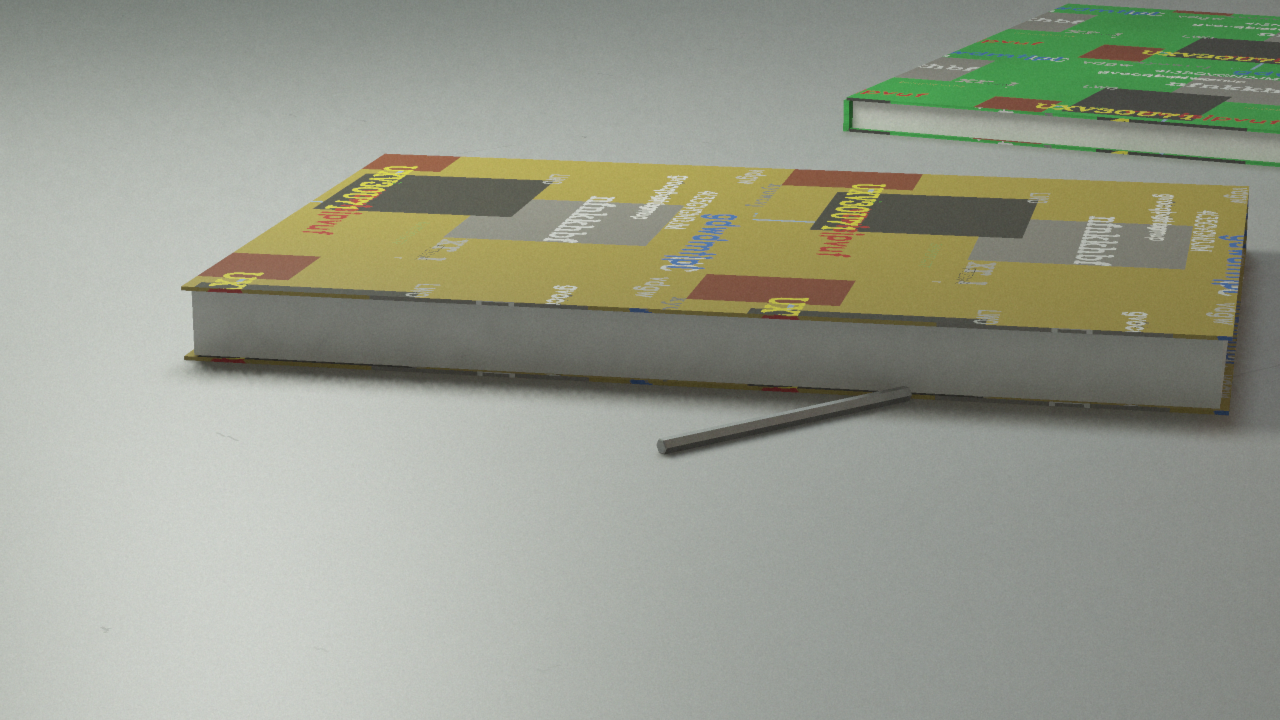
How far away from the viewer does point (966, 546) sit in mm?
580

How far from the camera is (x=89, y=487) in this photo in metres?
0.62

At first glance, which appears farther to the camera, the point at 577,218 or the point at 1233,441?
the point at 577,218

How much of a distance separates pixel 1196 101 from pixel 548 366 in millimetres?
354

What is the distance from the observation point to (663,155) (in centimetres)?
95.5

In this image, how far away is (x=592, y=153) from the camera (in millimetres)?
958

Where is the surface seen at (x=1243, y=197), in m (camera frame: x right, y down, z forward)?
(0.159, -0.043, 0.803)

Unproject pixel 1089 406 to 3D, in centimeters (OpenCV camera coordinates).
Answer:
(9.9, 1.0, 67.3)

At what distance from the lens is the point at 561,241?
756 millimetres

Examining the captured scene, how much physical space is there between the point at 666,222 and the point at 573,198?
39mm

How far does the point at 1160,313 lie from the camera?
682 mm

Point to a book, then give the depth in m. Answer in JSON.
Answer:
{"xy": [749, 281], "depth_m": 0.714}

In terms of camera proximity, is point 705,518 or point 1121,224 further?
point 1121,224

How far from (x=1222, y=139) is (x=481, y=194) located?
0.26 metres

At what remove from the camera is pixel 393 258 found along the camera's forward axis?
0.74 metres

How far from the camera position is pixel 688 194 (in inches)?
31.89

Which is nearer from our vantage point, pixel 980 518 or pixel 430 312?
pixel 980 518

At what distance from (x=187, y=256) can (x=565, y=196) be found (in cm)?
10.4
